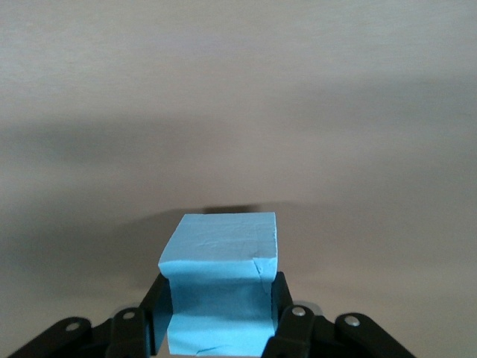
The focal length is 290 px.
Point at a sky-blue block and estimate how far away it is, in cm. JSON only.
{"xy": [219, 260], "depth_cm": 14.3}
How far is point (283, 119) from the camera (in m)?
0.20
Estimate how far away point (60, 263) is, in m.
0.23
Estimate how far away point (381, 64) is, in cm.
18.7
